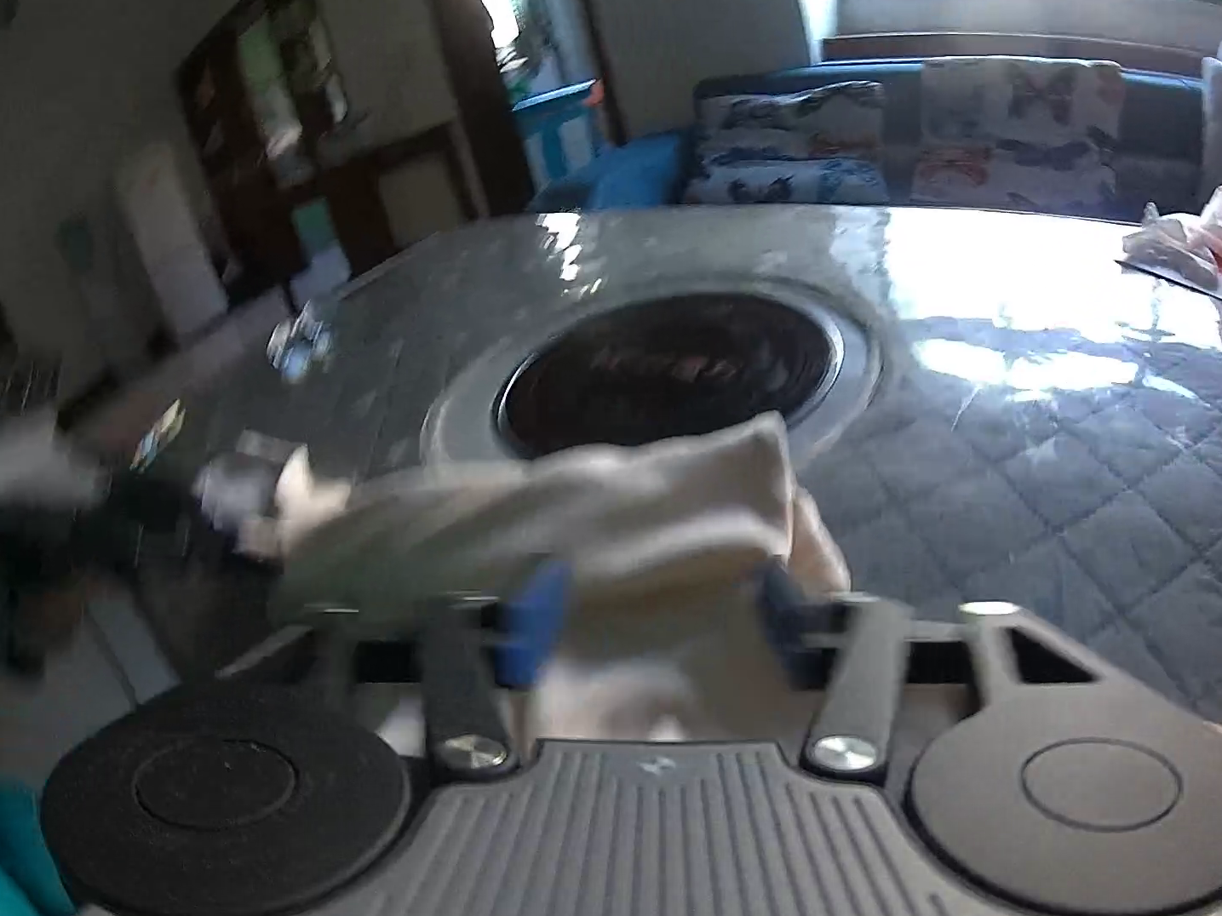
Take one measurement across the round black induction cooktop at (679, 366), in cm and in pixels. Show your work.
Real size ≈ 24.4 cm
Edge pixels: (500, 393), (841, 343)
Apparent size = √((841 − 500)² + (393 − 343)²) = 345 px
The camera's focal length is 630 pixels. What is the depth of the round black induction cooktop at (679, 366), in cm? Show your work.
Depth = focal length × real size ÷ apparent size = 630 × 24.4 ÷ 345 = 44.6 cm
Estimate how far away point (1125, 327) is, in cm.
34.4
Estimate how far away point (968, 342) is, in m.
0.373
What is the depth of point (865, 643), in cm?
7.8
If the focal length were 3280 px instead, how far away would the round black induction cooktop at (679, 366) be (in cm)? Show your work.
Depth = focal length × real size ÷ apparent size = 3280 × 24.4 ÷ 345 = 232.0 cm
